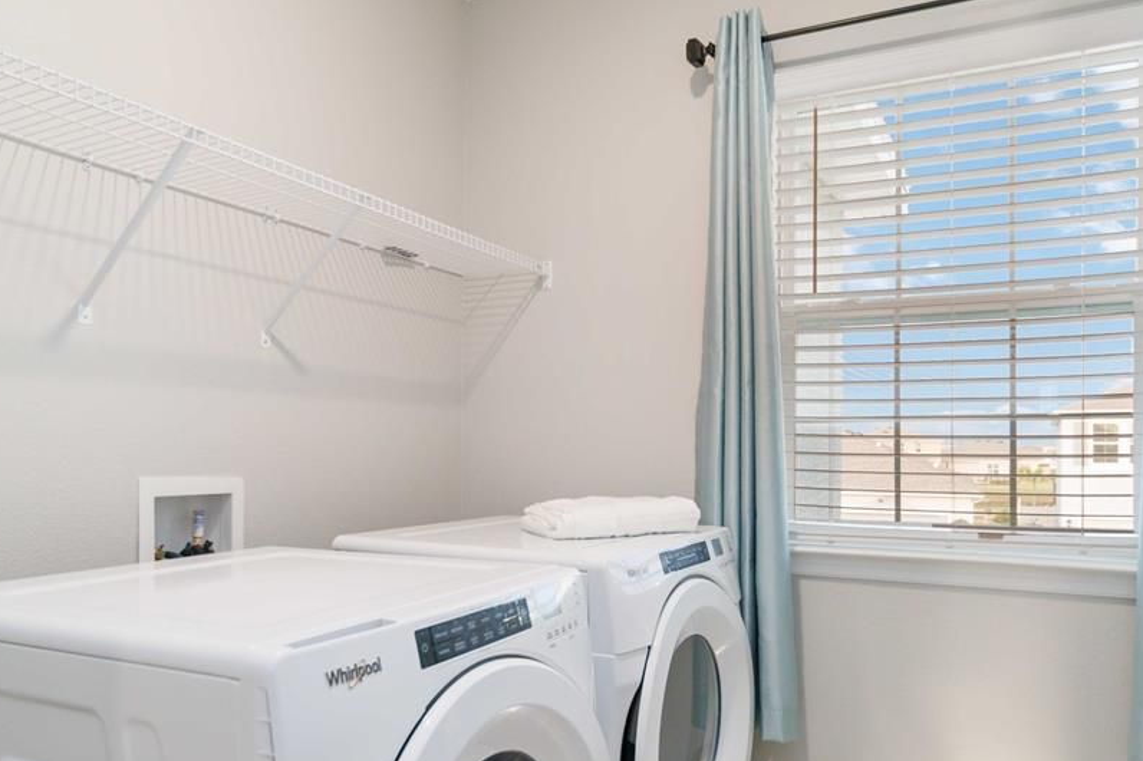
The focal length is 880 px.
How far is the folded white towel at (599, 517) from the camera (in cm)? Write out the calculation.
Endpoints: (520, 518), (700, 517)
Physical size ~ 37.8 cm
Apparent size = sqrt((700 - 520)**2 + (518 - 517)**2) = 180 px
Depth = focal length * physical size / apparent size = 880 * 37.8 / 180 = 184.8 cm
